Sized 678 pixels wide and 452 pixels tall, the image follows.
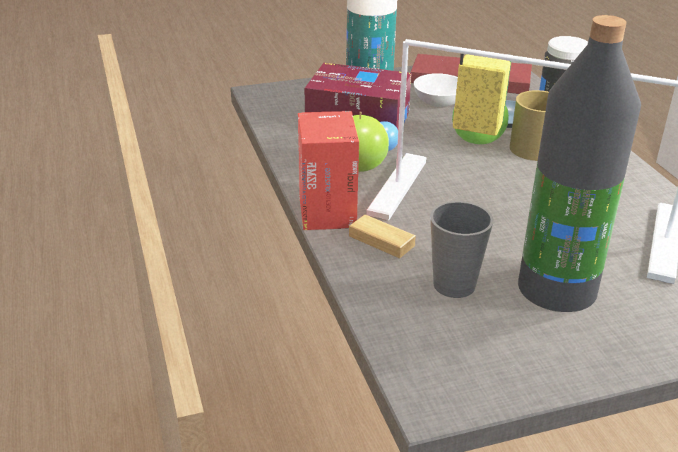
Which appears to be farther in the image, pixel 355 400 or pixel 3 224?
pixel 3 224

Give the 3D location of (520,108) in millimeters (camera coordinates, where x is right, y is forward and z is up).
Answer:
(252, 1165, 164)

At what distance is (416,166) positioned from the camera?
1147 mm

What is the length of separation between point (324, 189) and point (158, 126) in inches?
70.29

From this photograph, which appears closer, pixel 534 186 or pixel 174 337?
pixel 174 337

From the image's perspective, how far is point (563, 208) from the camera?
2.760 feet

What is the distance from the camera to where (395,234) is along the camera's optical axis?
1000mm

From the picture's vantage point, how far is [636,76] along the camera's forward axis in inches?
36.29

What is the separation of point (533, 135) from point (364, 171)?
242 mm

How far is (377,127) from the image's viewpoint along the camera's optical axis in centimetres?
112.3

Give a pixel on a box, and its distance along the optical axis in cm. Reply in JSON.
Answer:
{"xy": [357, 92], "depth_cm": 121.3}

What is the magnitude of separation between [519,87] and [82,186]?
1.430 meters

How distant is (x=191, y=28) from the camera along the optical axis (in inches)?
133.88

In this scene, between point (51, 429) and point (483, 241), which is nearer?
point (483, 241)

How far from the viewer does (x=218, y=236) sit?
216.3cm

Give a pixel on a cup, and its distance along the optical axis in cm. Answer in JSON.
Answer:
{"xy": [458, 248], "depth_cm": 88.1}

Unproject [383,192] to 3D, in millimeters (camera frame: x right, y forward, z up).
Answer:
(58, 1089, 44)

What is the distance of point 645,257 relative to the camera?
0.995 m

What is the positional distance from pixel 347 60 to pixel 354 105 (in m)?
0.124
